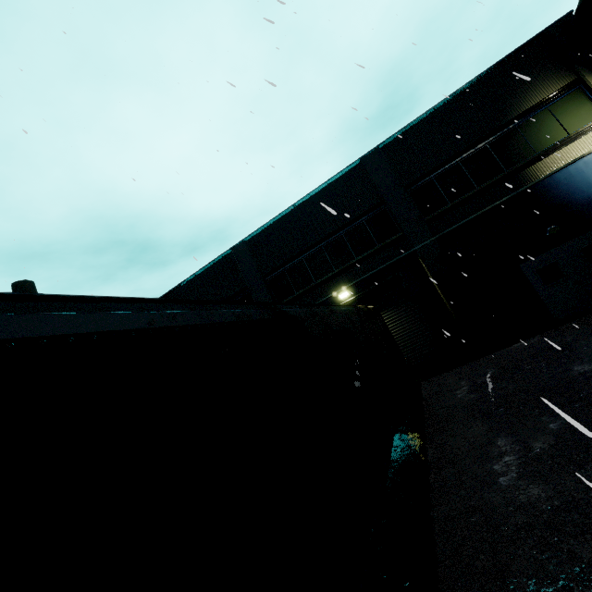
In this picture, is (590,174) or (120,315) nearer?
(120,315)

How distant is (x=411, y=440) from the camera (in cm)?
744

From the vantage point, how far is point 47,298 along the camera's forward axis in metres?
1.37

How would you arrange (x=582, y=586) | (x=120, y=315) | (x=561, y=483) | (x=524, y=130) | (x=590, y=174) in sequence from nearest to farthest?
(x=120, y=315), (x=582, y=586), (x=561, y=483), (x=590, y=174), (x=524, y=130)

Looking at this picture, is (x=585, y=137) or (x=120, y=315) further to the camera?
(x=585, y=137)

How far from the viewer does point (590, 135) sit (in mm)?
10953

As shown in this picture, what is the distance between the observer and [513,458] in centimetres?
491

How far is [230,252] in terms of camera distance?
54.5 ft

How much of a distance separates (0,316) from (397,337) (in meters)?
13.7

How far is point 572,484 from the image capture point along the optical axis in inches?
152

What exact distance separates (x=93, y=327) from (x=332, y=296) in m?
13.2

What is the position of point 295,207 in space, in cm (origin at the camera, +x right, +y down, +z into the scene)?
(-2, -455, 1526)

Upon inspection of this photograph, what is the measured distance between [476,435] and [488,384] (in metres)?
3.09

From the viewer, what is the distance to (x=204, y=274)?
56.5 feet

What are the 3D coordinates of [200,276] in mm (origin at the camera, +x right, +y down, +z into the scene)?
(-5610, -1165, 17344)

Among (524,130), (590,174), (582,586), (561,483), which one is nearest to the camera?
(582,586)

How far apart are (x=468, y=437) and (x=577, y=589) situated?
12.1 feet

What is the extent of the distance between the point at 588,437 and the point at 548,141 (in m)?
12.0

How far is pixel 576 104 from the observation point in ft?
36.9

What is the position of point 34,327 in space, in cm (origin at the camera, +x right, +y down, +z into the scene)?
(-110, 13, 125)

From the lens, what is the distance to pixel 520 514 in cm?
378

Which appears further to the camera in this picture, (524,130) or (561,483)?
(524,130)

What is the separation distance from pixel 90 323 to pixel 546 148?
51.9 ft
